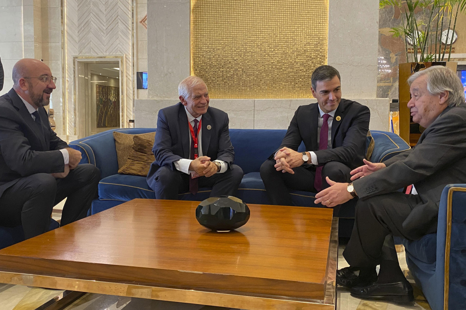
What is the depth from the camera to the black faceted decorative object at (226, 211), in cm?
153.8
